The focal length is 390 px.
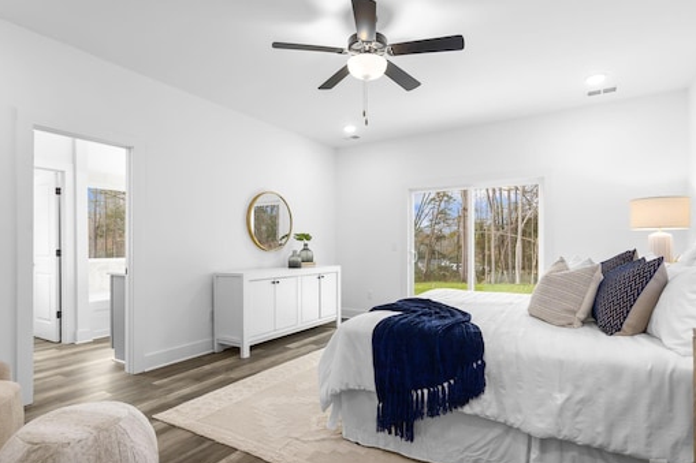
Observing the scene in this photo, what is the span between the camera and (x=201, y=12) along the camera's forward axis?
2.62 metres

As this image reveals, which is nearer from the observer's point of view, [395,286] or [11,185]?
[11,185]

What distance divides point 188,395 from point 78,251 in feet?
9.06

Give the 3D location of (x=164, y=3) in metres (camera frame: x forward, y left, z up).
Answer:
(2.52, 1.15, 1.42)

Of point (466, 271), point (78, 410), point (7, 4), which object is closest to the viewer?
point (78, 410)

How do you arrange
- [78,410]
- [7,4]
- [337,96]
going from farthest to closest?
[337,96] > [7,4] > [78,410]

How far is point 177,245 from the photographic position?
12.4 feet

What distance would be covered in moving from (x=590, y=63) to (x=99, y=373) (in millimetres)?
4977

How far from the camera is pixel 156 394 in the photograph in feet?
9.54

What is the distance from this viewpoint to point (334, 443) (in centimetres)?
214

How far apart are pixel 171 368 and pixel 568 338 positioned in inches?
128

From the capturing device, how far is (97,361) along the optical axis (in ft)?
12.3

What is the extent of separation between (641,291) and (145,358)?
3.71m

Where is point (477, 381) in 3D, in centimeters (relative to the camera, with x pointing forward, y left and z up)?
(178, -61, -71)

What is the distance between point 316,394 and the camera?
2.86 meters

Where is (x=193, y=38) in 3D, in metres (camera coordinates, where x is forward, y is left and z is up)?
(2.95, 1.14, 1.42)

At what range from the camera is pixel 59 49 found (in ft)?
9.82

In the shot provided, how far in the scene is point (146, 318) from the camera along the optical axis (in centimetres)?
350

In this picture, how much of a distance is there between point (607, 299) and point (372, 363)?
1.25 metres

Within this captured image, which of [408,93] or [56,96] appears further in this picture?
[408,93]

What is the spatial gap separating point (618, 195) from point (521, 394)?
3350 millimetres

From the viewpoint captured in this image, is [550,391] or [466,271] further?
[466,271]

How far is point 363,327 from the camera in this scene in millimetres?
2126
